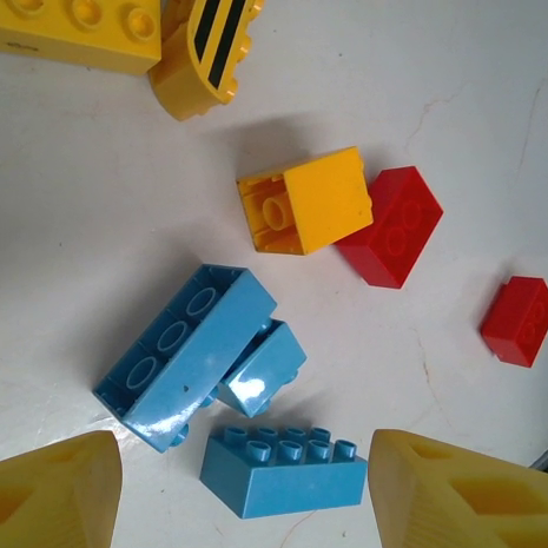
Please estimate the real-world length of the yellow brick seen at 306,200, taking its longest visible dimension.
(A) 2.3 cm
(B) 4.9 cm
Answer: (B) 4.9 cm
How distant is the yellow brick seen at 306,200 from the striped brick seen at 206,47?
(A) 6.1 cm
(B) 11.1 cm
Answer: (A) 6.1 cm
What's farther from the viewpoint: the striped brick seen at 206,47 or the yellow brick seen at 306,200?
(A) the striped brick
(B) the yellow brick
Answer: (B) the yellow brick
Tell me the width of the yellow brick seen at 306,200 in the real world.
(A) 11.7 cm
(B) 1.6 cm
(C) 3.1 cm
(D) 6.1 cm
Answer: (C) 3.1 cm
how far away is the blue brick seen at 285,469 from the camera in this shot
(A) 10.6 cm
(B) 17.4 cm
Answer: (B) 17.4 cm
